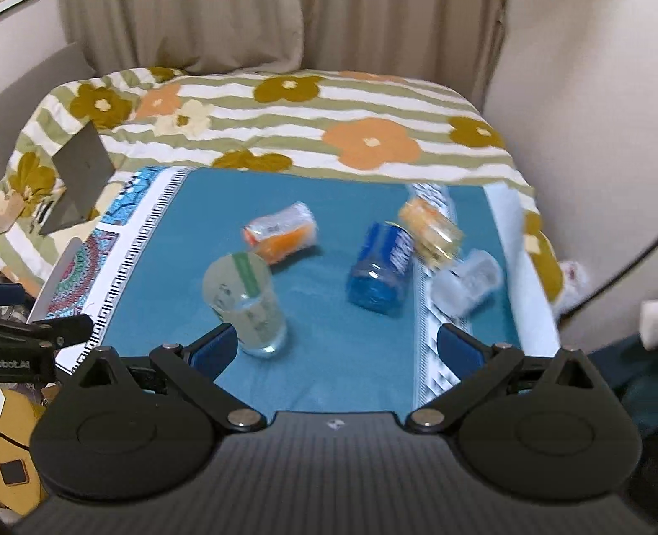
(1) Is the white frosted cup @ (x=466, y=284) set back farther from the camera than the point at (x=575, y=122)?
Solution: Nope.
(2) Is the orange cup @ (x=284, y=236) set back farther from the camera than the point at (x=447, y=126)?
Solution: Nope.
(3) Is the point at (x=447, y=182) set back farther from the camera than the blue cup @ (x=383, y=267)?
Solution: Yep.
(4) Is the point at (x=479, y=41) set back farther from the camera than the point at (x=590, y=139)?
Solution: Yep.
(5) Can you estimate how far the blue cup @ (x=383, y=267) is from the orange cup @ (x=284, y=236)?
Solution: 12.2 cm.
(6) Distance from the white frosted cup @ (x=466, y=284) to the point at (x=171, y=303)?
Solution: 36.0 cm.
